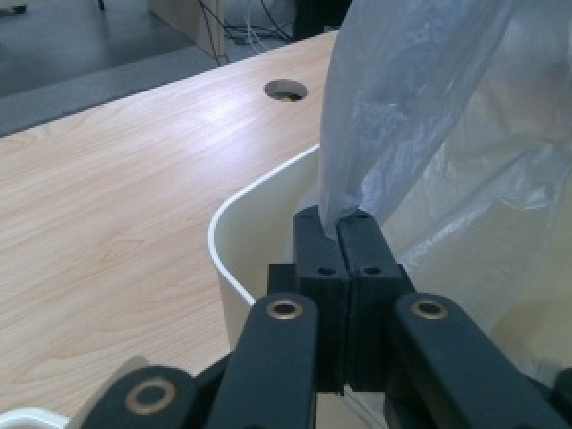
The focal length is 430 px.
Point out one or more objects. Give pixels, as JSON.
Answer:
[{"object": "film", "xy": [458, 99]}]

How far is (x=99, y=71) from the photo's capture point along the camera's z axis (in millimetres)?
1558

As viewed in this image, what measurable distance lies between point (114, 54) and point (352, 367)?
1.83 m

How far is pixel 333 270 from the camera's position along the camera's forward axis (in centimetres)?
8.1

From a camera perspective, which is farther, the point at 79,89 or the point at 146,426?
the point at 79,89

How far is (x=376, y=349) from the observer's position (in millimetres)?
79

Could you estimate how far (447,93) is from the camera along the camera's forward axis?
0.11m

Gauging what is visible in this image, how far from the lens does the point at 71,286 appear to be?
0.951ft

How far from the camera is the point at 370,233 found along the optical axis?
9.3cm

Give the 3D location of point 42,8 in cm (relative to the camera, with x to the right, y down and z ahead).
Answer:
(-106.5, -89.7, 185.7)

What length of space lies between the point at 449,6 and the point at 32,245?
0.32 m

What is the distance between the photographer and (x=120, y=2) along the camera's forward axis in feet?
6.48

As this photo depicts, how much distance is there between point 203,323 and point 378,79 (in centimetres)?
22.0

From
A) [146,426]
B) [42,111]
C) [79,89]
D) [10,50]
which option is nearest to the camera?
[146,426]

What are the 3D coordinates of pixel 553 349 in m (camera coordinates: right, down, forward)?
(0.149, 0.075, 0.237)

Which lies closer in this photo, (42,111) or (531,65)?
(531,65)

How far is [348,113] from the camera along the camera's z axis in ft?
0.34

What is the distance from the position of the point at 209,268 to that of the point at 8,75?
1591 mm
